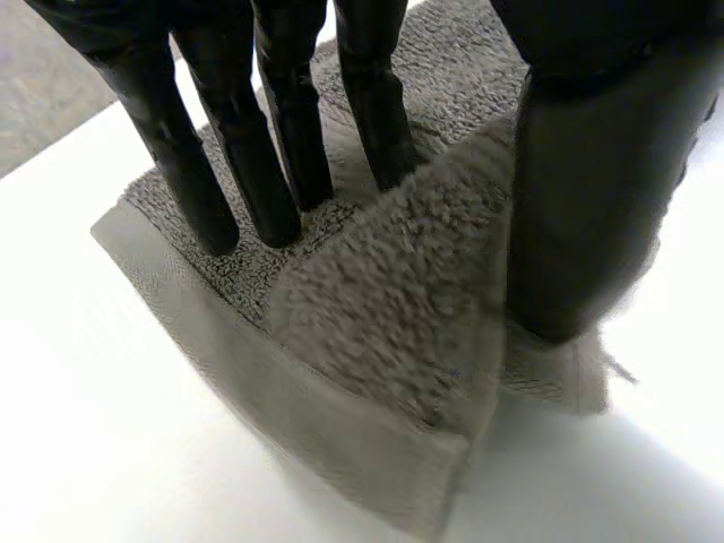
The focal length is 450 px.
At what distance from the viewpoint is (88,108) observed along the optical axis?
55.7 centimetres

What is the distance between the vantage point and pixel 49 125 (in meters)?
0.543

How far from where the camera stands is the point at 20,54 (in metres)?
0.502

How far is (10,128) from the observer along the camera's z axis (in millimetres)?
525

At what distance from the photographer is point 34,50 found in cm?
50.7

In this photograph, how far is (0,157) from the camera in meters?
0.532
